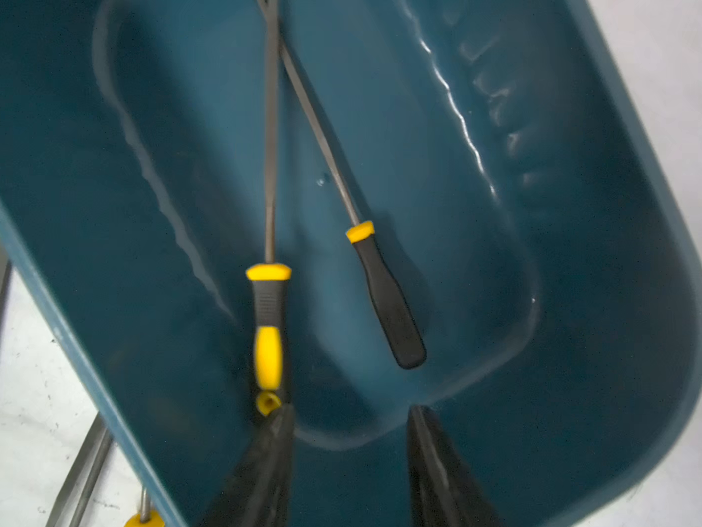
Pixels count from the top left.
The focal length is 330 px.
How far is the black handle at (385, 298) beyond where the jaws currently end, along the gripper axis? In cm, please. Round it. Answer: 5 centimeters
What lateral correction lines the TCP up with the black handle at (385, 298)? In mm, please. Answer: Right: 12 millimeters
